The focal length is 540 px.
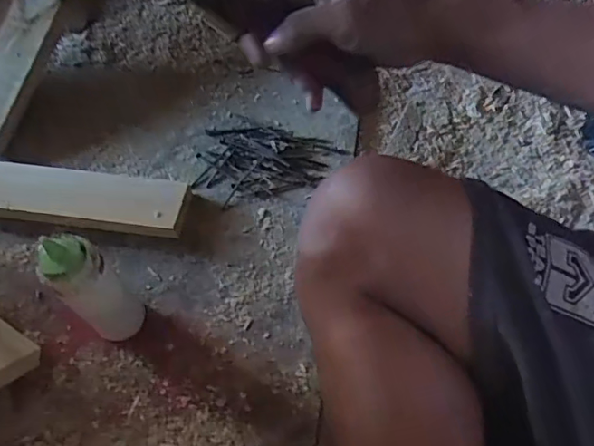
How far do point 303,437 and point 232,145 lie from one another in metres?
0.372

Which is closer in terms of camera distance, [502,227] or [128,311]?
[502,227]

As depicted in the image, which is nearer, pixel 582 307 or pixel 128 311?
pixel 582 307

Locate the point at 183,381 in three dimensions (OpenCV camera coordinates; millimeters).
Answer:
(-120, 166, 566)

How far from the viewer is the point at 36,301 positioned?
61.7 cm

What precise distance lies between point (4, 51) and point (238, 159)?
348mm

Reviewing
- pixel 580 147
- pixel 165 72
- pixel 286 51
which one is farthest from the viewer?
pixel 165 72

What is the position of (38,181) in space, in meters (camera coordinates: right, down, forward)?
(-0.313, -0.050, 0.649)

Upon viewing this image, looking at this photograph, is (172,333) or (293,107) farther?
(293,107)

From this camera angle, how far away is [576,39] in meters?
0.365

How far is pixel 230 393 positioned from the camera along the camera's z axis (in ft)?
1.826

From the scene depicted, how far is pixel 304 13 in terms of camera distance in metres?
0.356

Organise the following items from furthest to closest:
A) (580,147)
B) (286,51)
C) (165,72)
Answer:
(165,72) → (580,147) → (286,51)

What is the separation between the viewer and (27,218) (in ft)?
2.211

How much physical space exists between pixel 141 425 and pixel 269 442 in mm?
132

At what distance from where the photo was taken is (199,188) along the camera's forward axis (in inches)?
27.09

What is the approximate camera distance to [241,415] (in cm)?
54.4

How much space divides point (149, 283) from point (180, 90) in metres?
0.327

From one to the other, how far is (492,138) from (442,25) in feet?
1.318

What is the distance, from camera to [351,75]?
1.275ft

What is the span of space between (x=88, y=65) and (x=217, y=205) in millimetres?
334

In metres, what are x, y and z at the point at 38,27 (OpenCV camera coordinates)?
(-0.336, -0.253, 0.698)

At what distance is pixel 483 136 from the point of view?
72.1 centimetres
